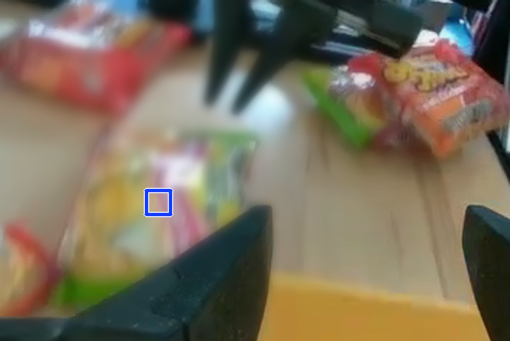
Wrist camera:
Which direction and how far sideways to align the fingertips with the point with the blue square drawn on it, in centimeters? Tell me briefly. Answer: Around 10.3 cm to the left.
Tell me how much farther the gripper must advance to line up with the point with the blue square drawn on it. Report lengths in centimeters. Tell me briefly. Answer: It's 13.9 cm.
